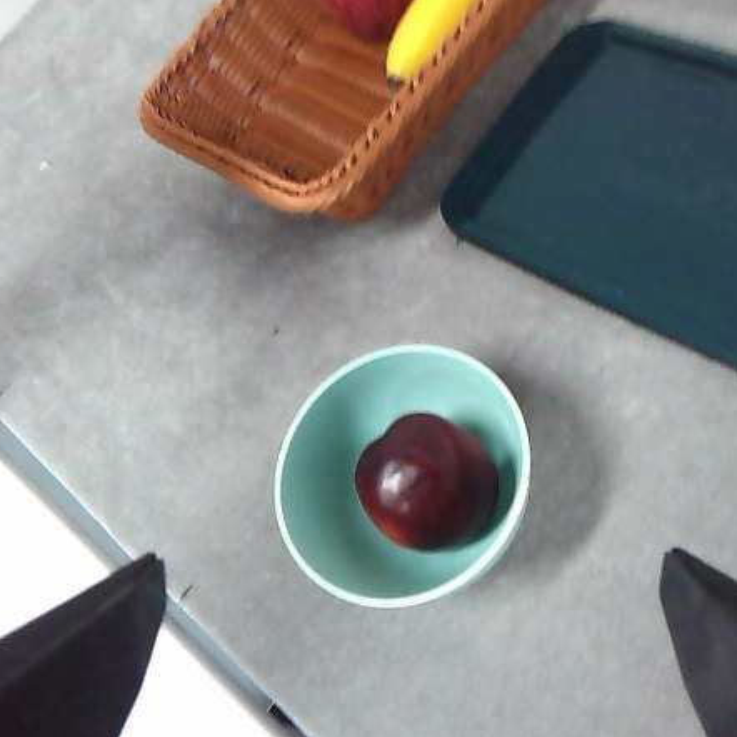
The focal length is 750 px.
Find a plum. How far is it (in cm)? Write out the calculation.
Position in the image: (421, 481)
Edges: (384, 433), (474, 535)
Size in the image = sqrt((474 - 384)^2 + (535 - 433)^2) = 136 px
Real size: about 6.2 cm
Distance from the camera = focal length * real size / size in the image = 750 * 6.2 / 136 = 34.2 cm
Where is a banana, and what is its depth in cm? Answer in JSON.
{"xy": [426, 34], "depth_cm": 43.7}
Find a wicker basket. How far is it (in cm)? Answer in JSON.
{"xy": [285, 114], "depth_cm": 51.7}
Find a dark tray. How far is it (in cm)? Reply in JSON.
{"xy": [701, 197], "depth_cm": 38.7}
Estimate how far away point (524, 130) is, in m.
0.445
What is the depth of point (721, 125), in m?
0.399
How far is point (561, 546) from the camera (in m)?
0.347
